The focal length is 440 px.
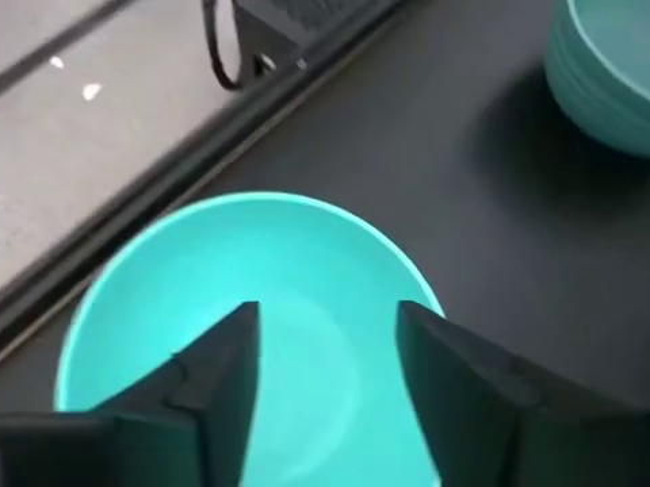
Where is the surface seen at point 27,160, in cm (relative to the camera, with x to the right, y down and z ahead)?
(-87.0, -24.4, 120.9)

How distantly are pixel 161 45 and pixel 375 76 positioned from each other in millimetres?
1309

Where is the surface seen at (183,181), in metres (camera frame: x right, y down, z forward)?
(-0.088, -0.038, 0.265)

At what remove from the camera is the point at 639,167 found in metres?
0.30

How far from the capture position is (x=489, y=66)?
12.58 inches

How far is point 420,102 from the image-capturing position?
30.5 centimetres

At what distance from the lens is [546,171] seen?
0.29 m

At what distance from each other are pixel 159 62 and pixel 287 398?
1.40m

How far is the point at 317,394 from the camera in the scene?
0.737ft

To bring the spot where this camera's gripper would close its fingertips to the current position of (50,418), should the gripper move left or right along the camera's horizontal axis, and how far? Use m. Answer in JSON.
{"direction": "left", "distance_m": 0.024}

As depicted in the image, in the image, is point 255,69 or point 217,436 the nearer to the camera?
point 217,436

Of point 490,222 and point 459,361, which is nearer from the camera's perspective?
point 459,361

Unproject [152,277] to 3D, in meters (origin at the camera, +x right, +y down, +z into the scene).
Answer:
(-0.081, 0.016, 0.198)

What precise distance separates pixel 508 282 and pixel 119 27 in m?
1.56

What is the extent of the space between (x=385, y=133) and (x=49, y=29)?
1.57 m

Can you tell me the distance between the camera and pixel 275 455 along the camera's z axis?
0.21 m

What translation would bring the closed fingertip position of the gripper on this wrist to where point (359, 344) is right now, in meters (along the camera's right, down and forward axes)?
(0.015, 0.030, 0.109)

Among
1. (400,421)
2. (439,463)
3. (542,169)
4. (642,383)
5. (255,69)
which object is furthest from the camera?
(255,69)

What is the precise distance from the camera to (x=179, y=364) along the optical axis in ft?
0.23

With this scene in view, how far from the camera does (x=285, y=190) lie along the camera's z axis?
0.27 meters

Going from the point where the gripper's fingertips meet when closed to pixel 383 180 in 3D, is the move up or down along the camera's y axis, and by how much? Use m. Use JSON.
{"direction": "up", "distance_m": 0.060}

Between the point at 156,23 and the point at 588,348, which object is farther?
the point at 156,23

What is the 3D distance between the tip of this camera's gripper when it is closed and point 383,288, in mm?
92

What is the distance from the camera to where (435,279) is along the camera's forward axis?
0.26m

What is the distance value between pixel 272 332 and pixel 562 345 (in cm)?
16.1

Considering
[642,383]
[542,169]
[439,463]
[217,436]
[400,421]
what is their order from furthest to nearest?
[542,169]
[642,383]
[400,421]
[439,463]
[217,436]

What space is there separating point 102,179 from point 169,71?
1.351ft
